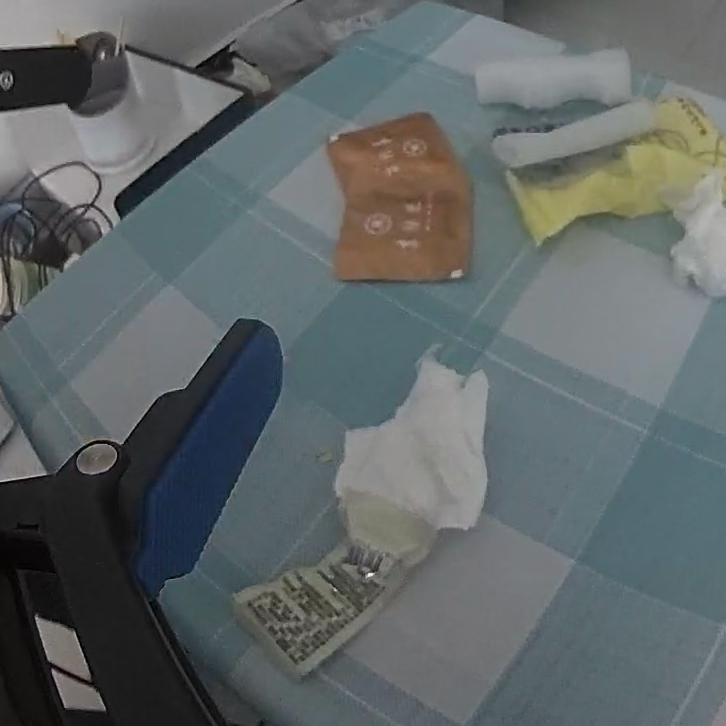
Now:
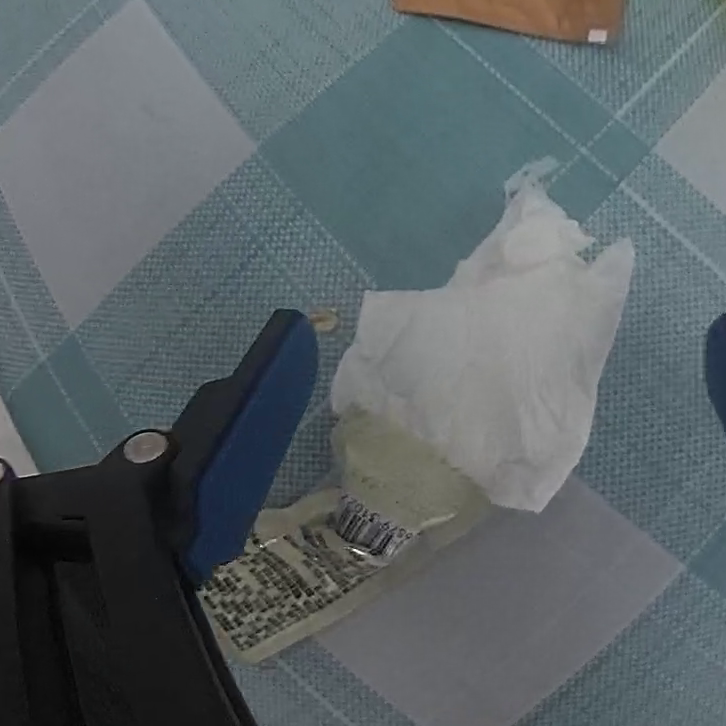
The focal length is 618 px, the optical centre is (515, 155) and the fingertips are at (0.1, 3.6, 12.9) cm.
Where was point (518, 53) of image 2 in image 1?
[411, 292]
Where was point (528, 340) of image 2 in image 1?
[438, 433]
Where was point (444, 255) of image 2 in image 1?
[387, 407]
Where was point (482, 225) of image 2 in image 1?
[406, 388]
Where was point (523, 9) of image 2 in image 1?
[410, 267]
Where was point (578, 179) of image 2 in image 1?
[457, 354]
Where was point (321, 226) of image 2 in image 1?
[315, 405]
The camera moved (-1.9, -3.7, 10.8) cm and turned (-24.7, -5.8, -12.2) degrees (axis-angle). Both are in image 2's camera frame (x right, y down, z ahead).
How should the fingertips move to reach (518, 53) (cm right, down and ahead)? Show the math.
Same point in image 1: (411, 292)
Lens distortion: too large to triangulate
Depth by eye ≈ 16.1 cm
Right of the camera = (x − centre x) × depth / focal length = (518 − 515) × 16.1 / 618 = 0.1 cm
Down from the camera = (y − centre y) × depth / focal length = (53 − 155) × 16.1 / 618 = -2.7 cm
Offset = (right, down, depth) − fingertips = (0.1, -2.7, 16.1) − (0.1, 3.6, 12.9) = (0.0, -6.3, 3.2) cm
Between the fingers? no
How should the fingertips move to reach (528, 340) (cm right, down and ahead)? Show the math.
Same point in image 1: (438, 433)
Lens distortion: too large to triangulate
Depth by eye ≈ 11.8 cm
Right of the camera = (x − centre x) × depth / focal length = (528 − 515) × 11.8 / 618 = 0.2 cm
Down from the camera = (y − centre y) × depth / focal length = (340 − 155) × 11.8 / 618 = 3.5 cm
Offset = (right, down, depth) − fingertips = (0.2, 3.5, 11.8) − (0.1, 3.6, 12.9) = (0.1, -0.1, -1.1) cm
Between the fingers? yes
